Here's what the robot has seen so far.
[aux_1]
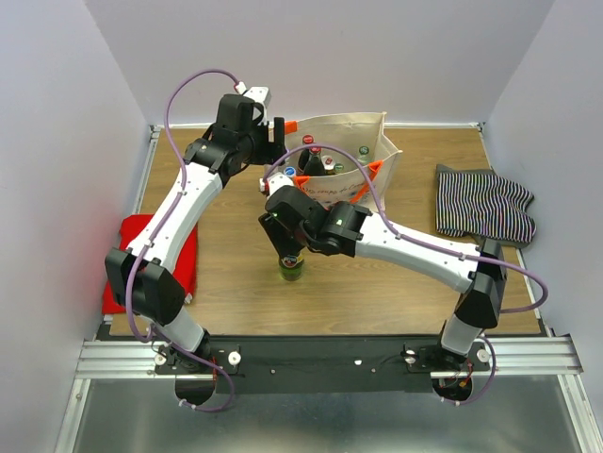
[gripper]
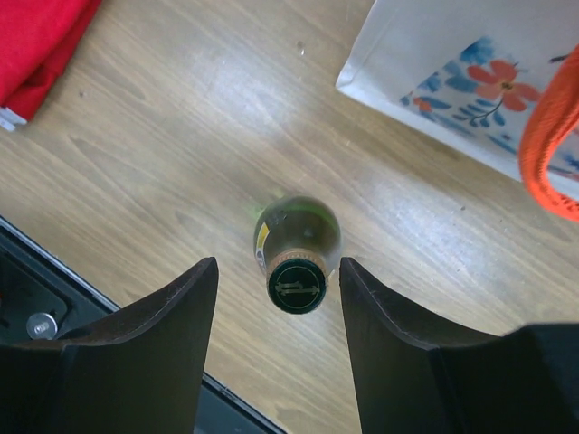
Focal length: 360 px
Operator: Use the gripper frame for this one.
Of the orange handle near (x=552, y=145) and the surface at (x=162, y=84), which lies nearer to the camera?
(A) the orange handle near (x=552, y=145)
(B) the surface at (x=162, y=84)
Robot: A
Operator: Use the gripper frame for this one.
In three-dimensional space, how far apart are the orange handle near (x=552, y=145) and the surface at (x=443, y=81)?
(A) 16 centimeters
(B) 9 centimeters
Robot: B
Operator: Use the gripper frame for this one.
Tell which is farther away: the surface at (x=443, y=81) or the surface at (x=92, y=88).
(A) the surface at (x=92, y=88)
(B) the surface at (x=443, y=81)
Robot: A
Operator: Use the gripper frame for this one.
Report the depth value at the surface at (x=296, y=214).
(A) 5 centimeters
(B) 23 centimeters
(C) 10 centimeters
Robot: B
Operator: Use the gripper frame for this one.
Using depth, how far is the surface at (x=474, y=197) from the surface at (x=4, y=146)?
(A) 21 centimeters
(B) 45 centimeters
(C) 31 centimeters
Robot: B
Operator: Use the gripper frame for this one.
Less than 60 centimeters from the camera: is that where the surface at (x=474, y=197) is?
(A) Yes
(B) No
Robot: A
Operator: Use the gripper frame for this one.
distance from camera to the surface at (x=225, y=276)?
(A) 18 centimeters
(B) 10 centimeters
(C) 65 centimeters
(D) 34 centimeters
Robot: D
